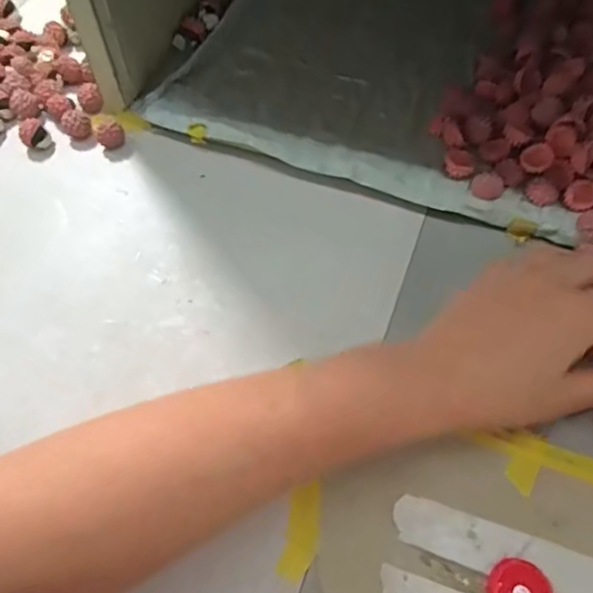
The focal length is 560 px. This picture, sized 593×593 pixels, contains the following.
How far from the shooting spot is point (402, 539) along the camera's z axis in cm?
26.8

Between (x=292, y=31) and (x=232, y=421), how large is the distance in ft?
1.147

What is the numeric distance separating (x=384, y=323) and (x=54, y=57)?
330mm

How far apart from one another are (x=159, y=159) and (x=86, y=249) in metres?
0.087

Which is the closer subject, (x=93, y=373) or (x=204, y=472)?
(x=204, y=472)

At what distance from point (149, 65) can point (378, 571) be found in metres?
0.370

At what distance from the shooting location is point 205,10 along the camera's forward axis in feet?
1.467

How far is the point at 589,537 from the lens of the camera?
26.9cm

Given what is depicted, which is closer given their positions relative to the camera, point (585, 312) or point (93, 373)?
point (585, 312)

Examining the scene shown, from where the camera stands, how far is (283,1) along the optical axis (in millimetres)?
468

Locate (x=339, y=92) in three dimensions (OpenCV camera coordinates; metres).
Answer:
(0.032, -0.152, 0.419)

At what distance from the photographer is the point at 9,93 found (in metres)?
0.418

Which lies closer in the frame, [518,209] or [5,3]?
[518,209]

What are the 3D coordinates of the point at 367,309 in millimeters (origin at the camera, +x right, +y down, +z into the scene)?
(43, 8, 342)

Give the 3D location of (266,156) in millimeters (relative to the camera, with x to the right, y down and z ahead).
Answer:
(-21, -97, 390)

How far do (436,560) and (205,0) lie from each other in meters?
0.435

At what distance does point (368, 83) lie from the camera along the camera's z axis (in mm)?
424

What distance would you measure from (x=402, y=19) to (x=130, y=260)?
0.969ft

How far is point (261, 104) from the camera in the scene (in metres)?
0.412

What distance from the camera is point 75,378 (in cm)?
31.8

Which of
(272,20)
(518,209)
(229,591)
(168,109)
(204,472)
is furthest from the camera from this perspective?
(272,20)

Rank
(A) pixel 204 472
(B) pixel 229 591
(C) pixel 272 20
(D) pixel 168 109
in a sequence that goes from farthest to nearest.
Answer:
(C) pixel 272 20 > (D) pixel 168 109 > (B) pixel 229 591 > (A) pixel 204 472

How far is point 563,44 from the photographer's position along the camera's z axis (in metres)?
0.408
